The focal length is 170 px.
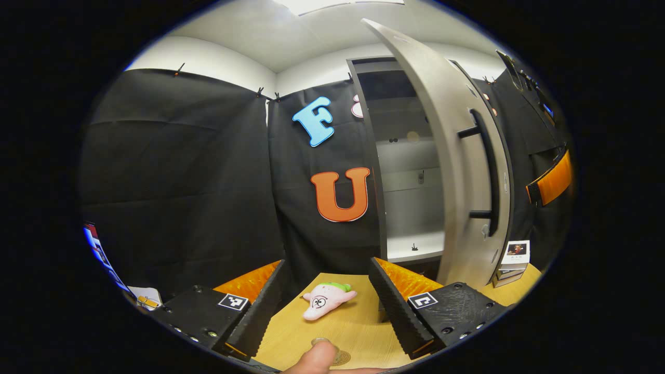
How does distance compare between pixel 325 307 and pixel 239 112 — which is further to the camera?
pixel 239 112

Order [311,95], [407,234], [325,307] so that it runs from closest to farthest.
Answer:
[325,307]
[407,234]
[311,95]

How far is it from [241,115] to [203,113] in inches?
9.70

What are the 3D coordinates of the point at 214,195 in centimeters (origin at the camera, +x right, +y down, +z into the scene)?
(-52.6, 3.4, 60.0)

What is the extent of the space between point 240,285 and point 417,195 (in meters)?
0.64

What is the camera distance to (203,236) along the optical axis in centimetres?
51.9

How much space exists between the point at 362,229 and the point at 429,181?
384 mm

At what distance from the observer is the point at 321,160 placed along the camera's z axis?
0.84 m

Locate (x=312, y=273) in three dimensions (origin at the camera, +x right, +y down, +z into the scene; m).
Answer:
(-0.114, 0.569, 0.844)

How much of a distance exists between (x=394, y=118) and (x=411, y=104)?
117mm

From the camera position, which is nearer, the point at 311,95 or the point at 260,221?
the point at 260,221

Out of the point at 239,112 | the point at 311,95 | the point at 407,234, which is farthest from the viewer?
the point at 311,95

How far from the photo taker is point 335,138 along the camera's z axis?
82.7 cm

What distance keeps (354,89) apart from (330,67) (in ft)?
2.44

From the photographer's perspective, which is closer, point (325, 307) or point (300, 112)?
point (325, 307)

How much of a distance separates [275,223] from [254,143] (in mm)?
518

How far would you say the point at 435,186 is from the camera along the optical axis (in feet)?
1.82

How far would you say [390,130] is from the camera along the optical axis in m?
0.60

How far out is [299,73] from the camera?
137.6 cm

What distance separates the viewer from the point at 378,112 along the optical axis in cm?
60.5

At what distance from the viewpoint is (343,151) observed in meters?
0.81

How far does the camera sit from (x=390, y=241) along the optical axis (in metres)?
0.49

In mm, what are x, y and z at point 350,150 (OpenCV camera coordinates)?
(95, -210, 791)
